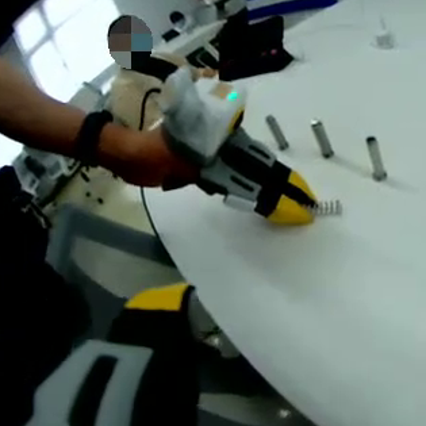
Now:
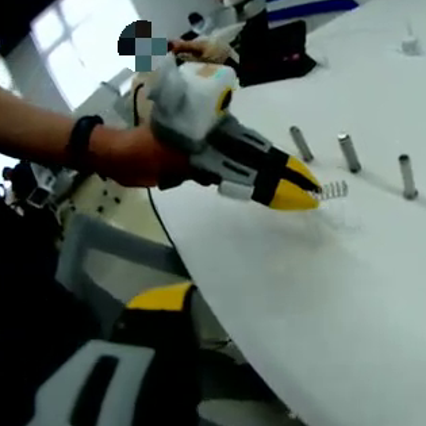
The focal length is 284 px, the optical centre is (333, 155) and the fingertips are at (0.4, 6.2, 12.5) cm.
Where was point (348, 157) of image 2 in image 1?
[320, 142]
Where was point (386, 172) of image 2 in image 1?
[358, 156]
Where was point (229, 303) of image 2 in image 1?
[224, 299]
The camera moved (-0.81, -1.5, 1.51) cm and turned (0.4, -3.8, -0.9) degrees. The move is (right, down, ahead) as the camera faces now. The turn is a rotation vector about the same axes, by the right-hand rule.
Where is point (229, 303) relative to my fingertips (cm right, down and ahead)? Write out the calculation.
Same point in image 1: (224, 299)
Lens distortion: too large to triangulate
Estimated depth ≈ 26.8 cm
Right of the camera ≈ -11.4 cm
Down from the camera ≈ 16.3 cm
From the fingertips = (right, down, depth) - fingertips = (-11.4, 16.3, 26.8) - (0.4, 6.2, 12.5) = (-11.8, 10.1, 14.3) cm
Between the fingers? no
